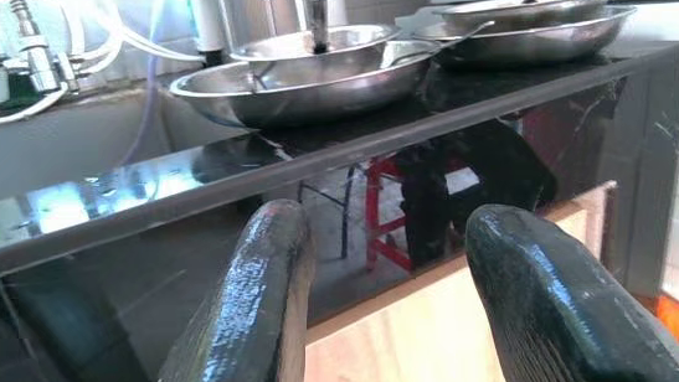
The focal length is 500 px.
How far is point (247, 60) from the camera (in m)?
0.350
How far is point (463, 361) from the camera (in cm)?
39.8
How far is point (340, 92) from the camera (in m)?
0.301
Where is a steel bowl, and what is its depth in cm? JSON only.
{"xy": [349, 97], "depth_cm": 30.6}
